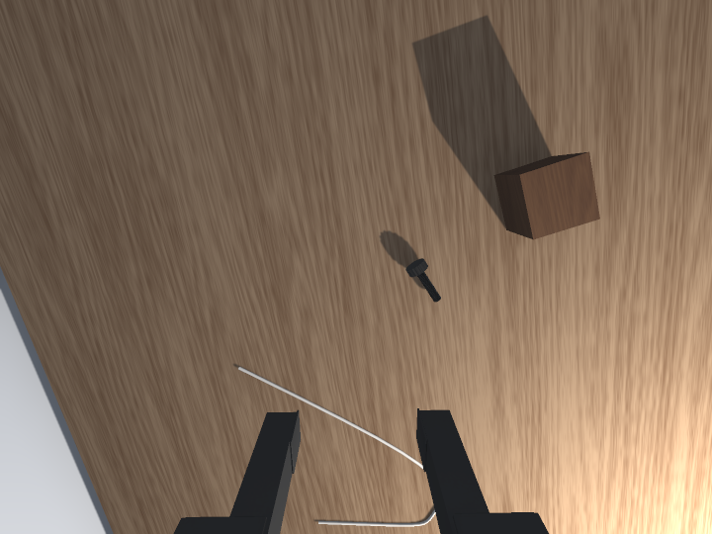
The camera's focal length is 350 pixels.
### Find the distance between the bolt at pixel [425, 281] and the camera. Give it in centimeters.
Approximately 31.9 centimeters.

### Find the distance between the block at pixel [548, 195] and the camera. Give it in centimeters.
Approximately 26.2 centimeters.

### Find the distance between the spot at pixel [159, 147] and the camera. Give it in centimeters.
Approximately 30.4 centimeters.

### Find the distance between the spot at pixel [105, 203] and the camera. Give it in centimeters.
Approximately 31.7 centimeters.

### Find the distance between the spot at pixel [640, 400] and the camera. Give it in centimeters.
Approximately 36.1 centimeters.

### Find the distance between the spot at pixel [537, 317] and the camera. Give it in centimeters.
Approximately 34.0 centimeters.

